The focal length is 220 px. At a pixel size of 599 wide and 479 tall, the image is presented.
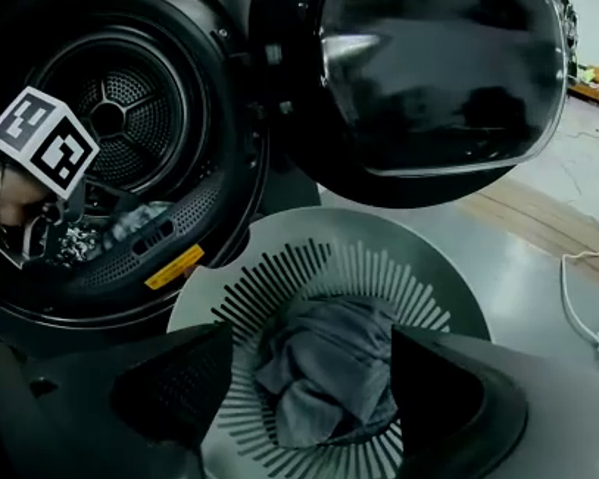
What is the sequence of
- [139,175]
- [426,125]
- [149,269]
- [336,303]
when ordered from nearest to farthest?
[426,125] → [149,269] → [336,303] → [139,175]

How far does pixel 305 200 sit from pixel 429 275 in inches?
10.66

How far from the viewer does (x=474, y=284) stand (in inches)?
17.76

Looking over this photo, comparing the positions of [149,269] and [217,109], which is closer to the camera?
[217,109]

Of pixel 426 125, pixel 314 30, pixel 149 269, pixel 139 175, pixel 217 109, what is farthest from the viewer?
pixel 139 175

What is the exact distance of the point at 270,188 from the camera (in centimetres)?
37.2

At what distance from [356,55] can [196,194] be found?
0.975 ft

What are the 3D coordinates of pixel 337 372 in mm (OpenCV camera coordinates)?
(58, 210, 321)

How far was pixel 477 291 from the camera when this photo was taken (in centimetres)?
43.7

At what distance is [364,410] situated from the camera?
0.290m

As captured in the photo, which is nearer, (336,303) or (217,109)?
(217,109)

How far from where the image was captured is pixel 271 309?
0.428 meters

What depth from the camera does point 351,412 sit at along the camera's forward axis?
0.287 m

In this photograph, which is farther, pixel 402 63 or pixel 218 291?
pixel 218 291

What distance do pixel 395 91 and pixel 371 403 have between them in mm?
427

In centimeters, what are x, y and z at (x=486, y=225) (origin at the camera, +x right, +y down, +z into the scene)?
(57.7, -3.4, 55.8)

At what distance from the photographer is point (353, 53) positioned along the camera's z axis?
0.550ft

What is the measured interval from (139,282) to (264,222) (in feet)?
0.703

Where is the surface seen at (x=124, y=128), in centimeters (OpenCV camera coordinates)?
(-49.8, -30.1, 49.0)

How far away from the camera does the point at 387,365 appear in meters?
0.328

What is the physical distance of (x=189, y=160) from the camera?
0.631 m

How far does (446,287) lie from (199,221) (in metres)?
0.348

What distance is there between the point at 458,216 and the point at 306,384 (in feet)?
2.118
